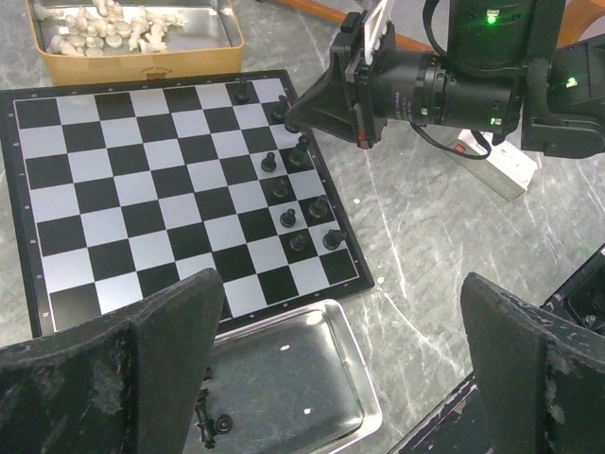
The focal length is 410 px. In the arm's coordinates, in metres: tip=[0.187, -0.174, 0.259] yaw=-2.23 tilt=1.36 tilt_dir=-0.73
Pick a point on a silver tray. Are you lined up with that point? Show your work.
Silver tray: pixel (292, 388)
Spot straight below the gripper: (258, 366)
Gap right in the image: about 0.033 m
Gap up in the image: about -0.016 m
Image right, in the arm's axes = (cos(yaw), sin(yaw)) = (cos(-2.23), sin(-2.23)) = (-0.612, -0.790)
Image up, in the arm's axes = (-sin(yaw), cos(yaw)) = (0.790, -0.612)
Move = gap right * image right + gap up * image up = 0.033 * (-0.612, -0.790) + (-0.016) * (0.790, -0.612) = (-0.033, -0.016) m
Target = tip + move = (0.187, -0.174) + (-0.033, -0.016) = (0.154, -0.190) m
Distance to move = sqrt((-0.033)^2 + (-0.016)^2) = 0.037 m
Lined up (within 0.02 m)? 0.037 >= 0.02, so no
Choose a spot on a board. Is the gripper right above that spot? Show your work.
Board: pixel (145, 202)
Spot straight below the gripper: (258, 366)
Gap right in the image: about -0.121 m
Gap up in the image: about 0.134 m
Image right, in the arm's axes = (cos(yaw), sin(yaw)) = (cos(-2.23), sin(-2.23)) = (-0.612, -0.790)
Image up, in the arm's axes = (-sin(yaw), cos(yaw)) = (0.790, -0.612)
Move = gap right * image right + gap up * image up = -0.121 * (-0.612, -0.790) + 0.134 * (0.790, -0.612) = (0.180, 0.014) m
Target = tip + move = (0.187, -0.174) + (0.180, 0.014) = (0.367, -0.160) m
Distance to move = sqrt(0.180^2 + 0.014^2) = 0.181 m
Lined up (within 0.02 m)? 0.181 >= 0.02, so no
